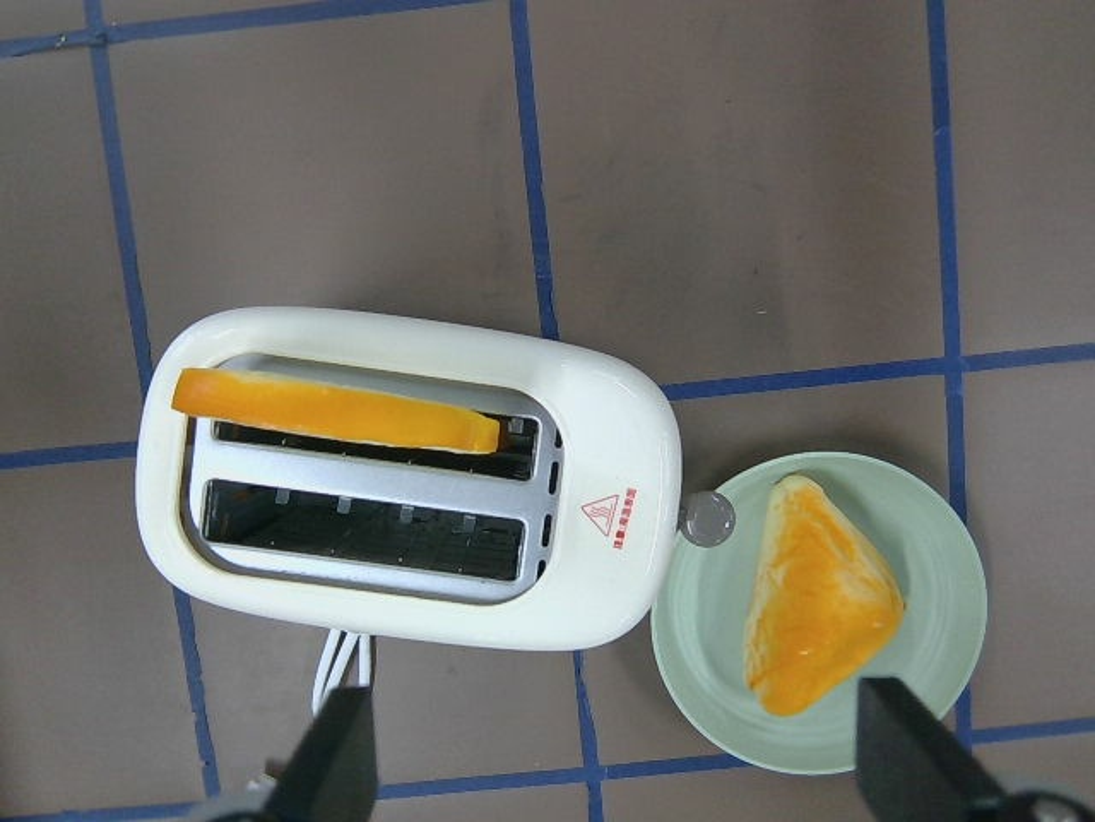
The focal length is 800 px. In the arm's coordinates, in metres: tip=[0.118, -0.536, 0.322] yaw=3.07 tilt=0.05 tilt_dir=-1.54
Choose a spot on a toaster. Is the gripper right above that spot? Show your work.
Toaster: at (534, 547)
Spot straight below the gripper: (584, 531)
Error right in the image ~ -0.020 m
Error up in the image ~ -0.006 m
Image right, in the arm's axes = (cos(yaw), sin(yaw)) = (cos(3.07), sin(3.07)) = (-0.997, 0.072)
Image up, in the arm's axes = (-sin(yaw), cos(yaw)) = (-0.072, -0.997)
Move = error right * image right + error up * image up = -0.020 * (-0.997, 0.072) + (-0.006) * (-0.072, -0.997) = (0.020, 0.005) m
Target = tip + move = (0.118, -0.536) + (0.020, 0.005) = (0.138, -0.531) m
Distance to move = sqrt(0.020**2 + 0.005**2) = 0.021 m
Lined up (within 0.02 m)? 0.021 >= 0.02, so no
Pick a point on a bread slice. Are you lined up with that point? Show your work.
Bread slice: at (827, 608)
Spot straight below the gripper: (584, 531)
Error right in the image ~ 0.138 m
Error up in the image ~ -0.072 m
Image right, in the arm's axes = (cos(yaw), sin(yaw)) = (cos(3.07), sin(3.07)) = (-0.997, 0.072)
Image up, in the arm's axes = (-sin(yaw), cos(yaw)) = (-0.072, -0.997)
Move = error right * image right + error up * image up = 0.138 * (-0.997, 0.072) + (-0.072) * (-0.072, -0.997) = (-0.132, 0.082) m
Target = tip + move = (0.118, -0.536) + (-0.132, 0.082) = (-0.014, -0.454) m
Distance to move = sqrt((-0.132)**2 + 0.082**2) = 0.155 m
Lined up (within 0.02 m)? 0.155 >= 0.02, so no
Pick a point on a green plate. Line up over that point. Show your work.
Green plate: at (697, 620)
Spot straight below the gripper: (584, 531)
Error right in the image ~ 0.073 m
Error up in the image ~ -0.093 m
Image right, in the arm's axes = (cos(yaw), sin(yaw)) = (cos(3.07), sin(3.07)) = (-0.997, 0.072)
Image up, in the arm's axes = (-sin(yaw), cos(yaw)) = (-0.072, -0.997)
Move = error right * image right + error up * image up = 0.073 * (-0.997, 0.072) + (-0.093) * (-0.072, -0.997) = (-0.066, 0.098) m
Target = tip + move = (0.118, -0.536) + (-0.066, 0.098) = (0.052, -0.438) m
Distance to move = sqrt((-0.066)**2 + 0.098**2) = 0.118 m
Lined up before the move (within 0.02 m)? 0.118 >= 0.02, so no
